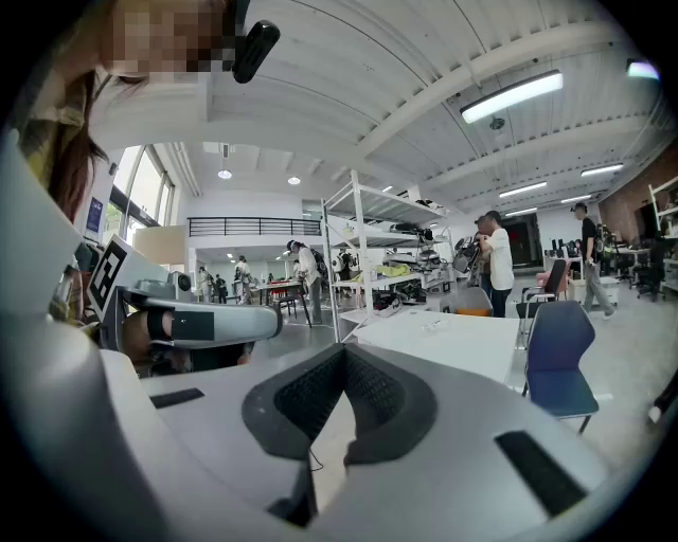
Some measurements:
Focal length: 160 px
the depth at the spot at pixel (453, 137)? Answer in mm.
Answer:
Its depth is about 1733 mm.
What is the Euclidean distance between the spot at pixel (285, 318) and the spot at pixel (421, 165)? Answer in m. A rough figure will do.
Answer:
approx 4.11 m
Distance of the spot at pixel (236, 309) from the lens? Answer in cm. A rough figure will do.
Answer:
The spot at pixel (236, 309) sits about 9 cm away.
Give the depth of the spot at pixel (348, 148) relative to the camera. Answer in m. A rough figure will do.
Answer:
The depth is 1.96 m.
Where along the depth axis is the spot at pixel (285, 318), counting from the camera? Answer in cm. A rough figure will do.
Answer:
Maybe 320 cm.
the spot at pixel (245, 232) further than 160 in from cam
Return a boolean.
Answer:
True
